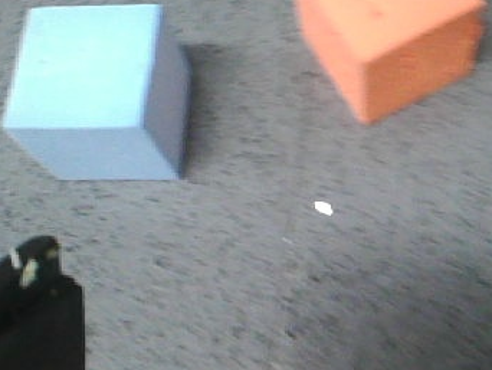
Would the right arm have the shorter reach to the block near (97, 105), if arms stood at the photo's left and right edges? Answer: No
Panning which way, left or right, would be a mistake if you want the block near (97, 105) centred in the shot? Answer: Right
